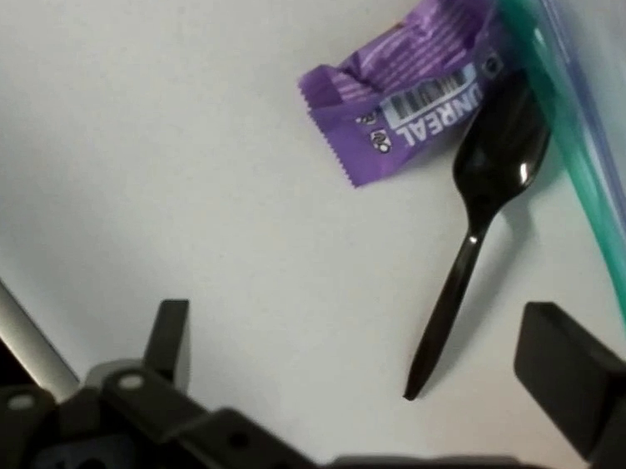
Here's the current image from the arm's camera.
**Question:** What is the depth value of the purple packet at (x=409, y=83)? Use a full sentence.
**Answer:** The distance between the camera and the purple packet at (x=409, y=83) comes out to 0.212m.

**Question:** how far away is the black plastic spoon at (x=495, y=165) from the camera in this shot
Use a full sentence.
**Answer:** The camera is separated from the black plastic spoon at (x=495, y=165) by 0.225m.

**Question:** Tell me which of the point at (x=182, y=298) and the point at (x=295, y=22) is more distant from the lens. Use a full sentence.
**Answer:** Of the point at (x=182, y=298) and the point at (x=295, y=22), the one farther from the camera is the point at (x=182, y=298).

